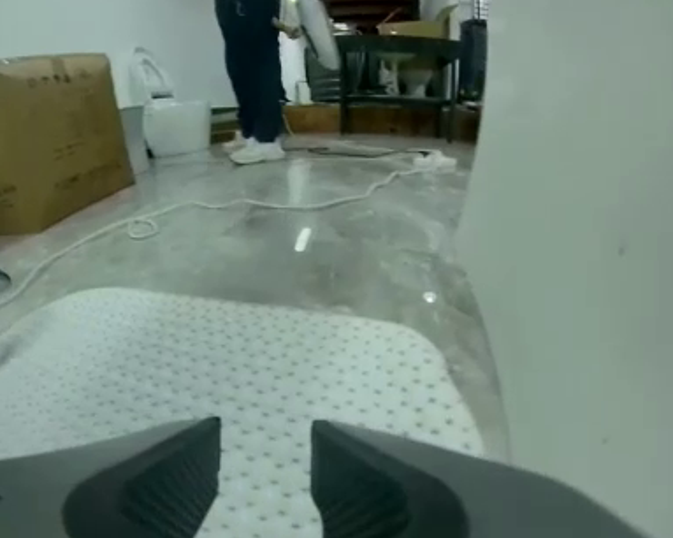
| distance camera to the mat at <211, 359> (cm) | 24.8 |
